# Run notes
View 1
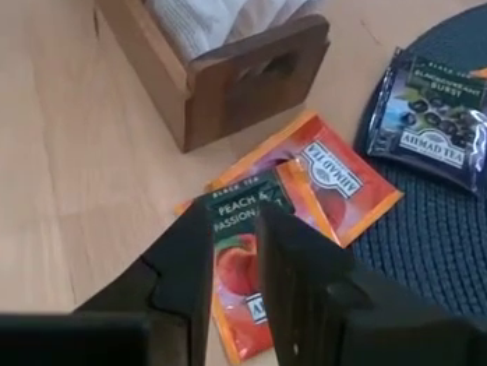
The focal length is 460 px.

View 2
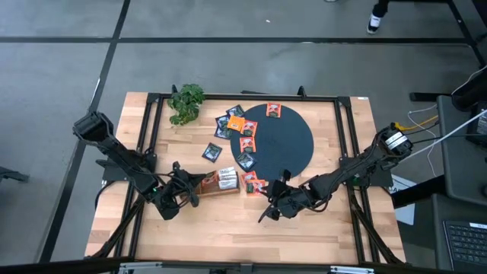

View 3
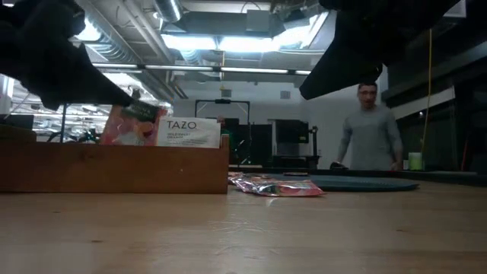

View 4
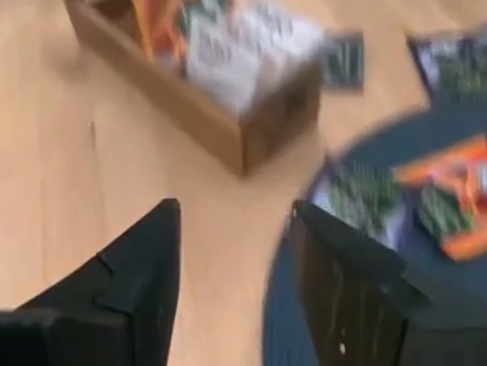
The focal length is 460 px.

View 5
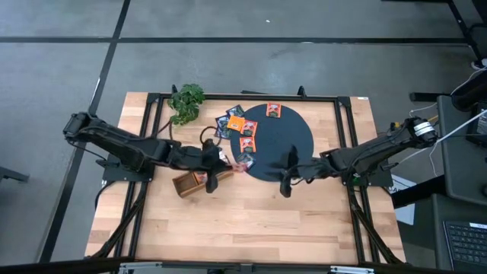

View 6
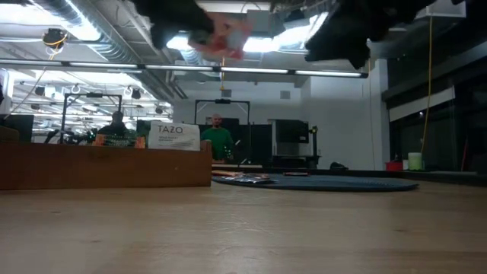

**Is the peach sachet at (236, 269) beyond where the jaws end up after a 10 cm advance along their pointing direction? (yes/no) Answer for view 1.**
No.

